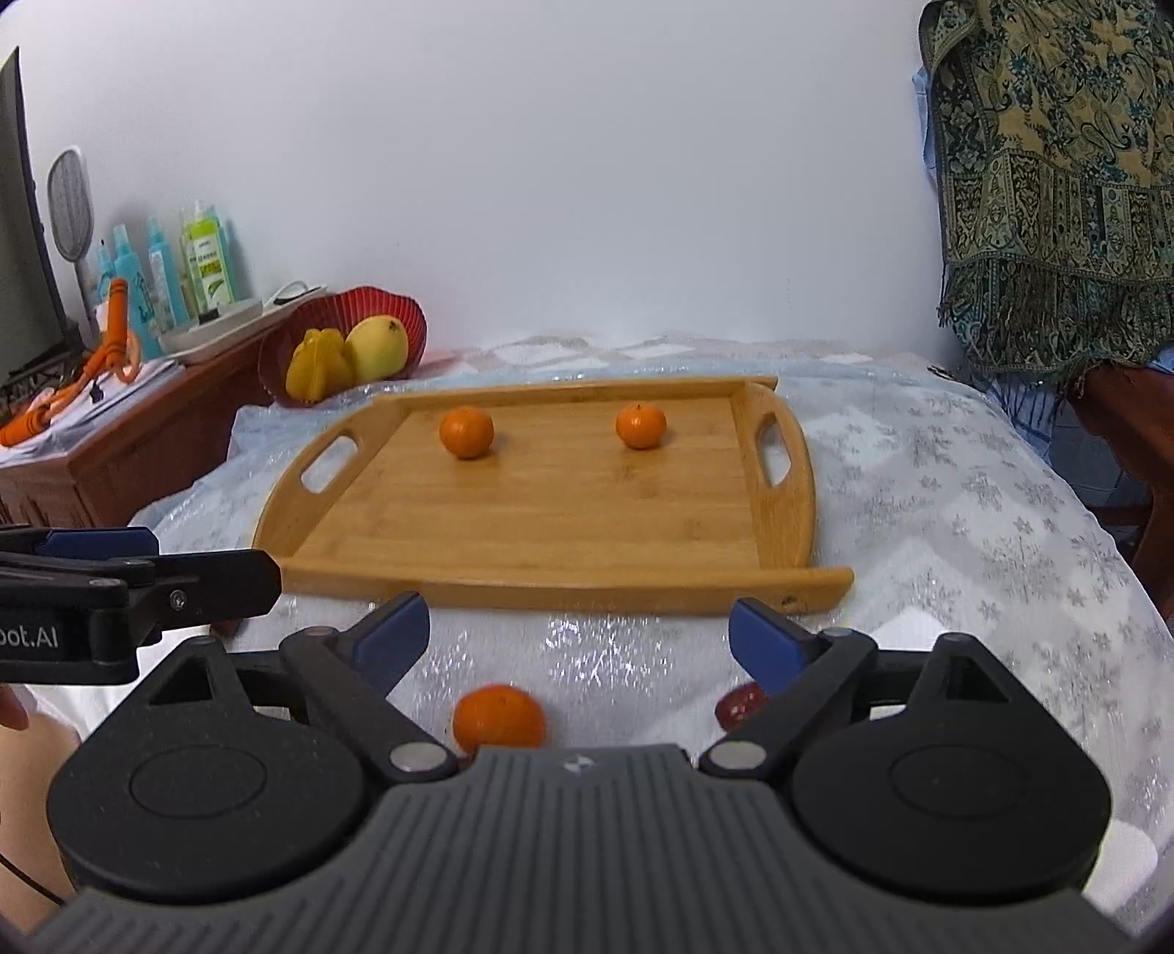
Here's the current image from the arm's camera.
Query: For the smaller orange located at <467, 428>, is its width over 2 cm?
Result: Yes
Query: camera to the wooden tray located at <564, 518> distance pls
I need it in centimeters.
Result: 34.0 cm
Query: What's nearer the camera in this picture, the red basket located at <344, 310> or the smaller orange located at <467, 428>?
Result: The smaller orange
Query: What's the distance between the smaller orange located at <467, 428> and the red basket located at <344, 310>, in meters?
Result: 0.408 m
